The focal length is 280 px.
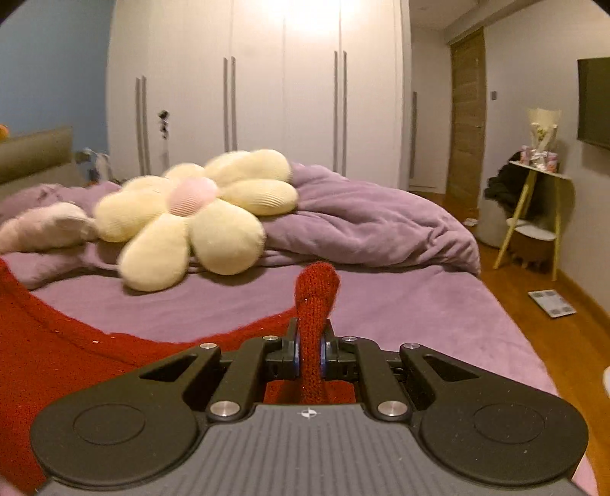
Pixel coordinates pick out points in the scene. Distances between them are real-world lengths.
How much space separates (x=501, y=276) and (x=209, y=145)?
2274 millimetres

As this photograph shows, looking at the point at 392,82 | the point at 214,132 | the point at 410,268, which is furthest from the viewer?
the point at 214,132

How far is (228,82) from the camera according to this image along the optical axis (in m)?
1.759

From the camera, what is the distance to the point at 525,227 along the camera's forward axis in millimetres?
1499

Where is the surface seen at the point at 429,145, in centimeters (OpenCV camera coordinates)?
(156.4, -146.7, 326.7)

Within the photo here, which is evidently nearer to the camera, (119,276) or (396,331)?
(396,331)

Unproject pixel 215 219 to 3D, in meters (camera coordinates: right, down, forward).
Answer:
(-0.196, -0.081, 0.569)

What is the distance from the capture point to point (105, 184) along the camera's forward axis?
2.431ft

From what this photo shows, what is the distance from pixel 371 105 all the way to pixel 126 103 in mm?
2037

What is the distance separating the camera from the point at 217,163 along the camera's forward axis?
0.781 meters

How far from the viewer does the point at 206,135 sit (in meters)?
1.943

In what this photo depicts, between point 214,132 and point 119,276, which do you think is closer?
point 119,276

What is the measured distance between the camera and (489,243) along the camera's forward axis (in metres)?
1.897

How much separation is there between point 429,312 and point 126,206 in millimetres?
702

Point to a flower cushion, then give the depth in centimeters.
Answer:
[191, 225], 60.1 centimeters

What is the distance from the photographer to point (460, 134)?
2.933 meters

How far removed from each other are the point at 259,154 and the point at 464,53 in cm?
337.1

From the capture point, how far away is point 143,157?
2.028 meters
